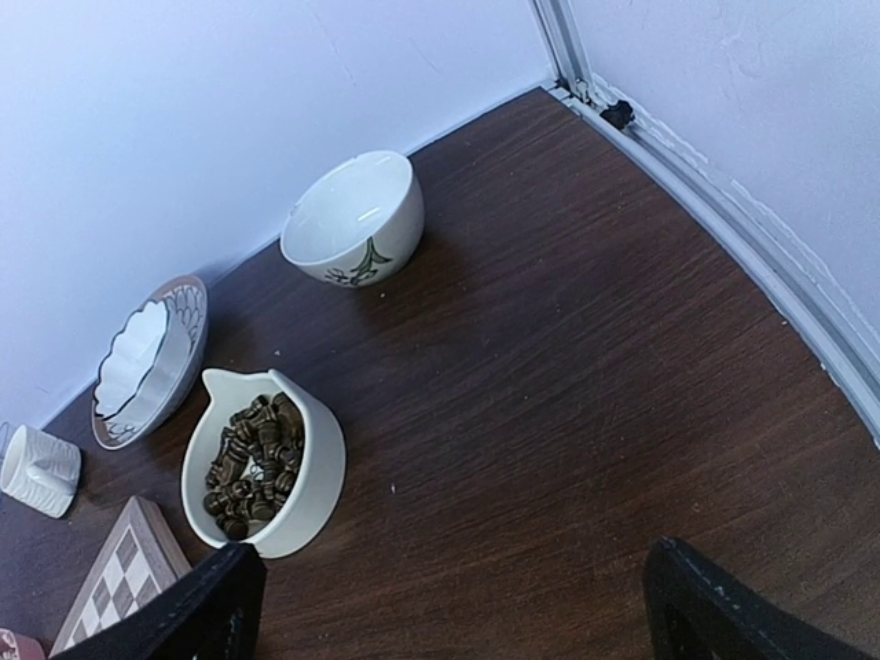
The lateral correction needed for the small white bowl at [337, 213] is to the left.
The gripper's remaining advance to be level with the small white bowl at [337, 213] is 31.6 cm.
